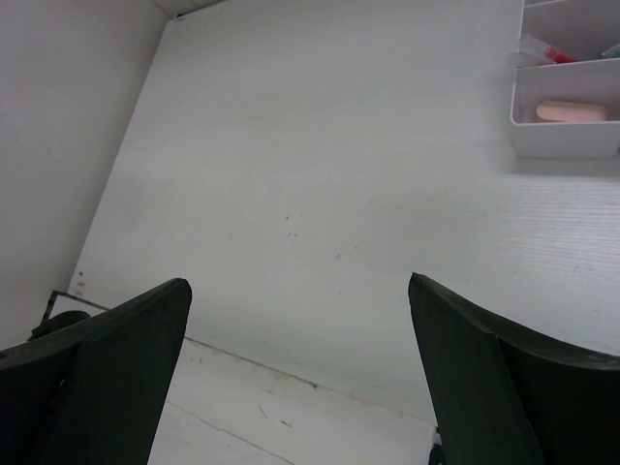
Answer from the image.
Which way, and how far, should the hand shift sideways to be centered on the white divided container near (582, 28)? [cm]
Right by 25.7 cm.
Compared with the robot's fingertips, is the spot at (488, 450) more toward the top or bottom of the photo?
Bottom.
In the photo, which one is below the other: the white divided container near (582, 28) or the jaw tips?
The jaw tips.
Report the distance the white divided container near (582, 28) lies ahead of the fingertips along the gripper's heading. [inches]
Roughly 11.4 in.
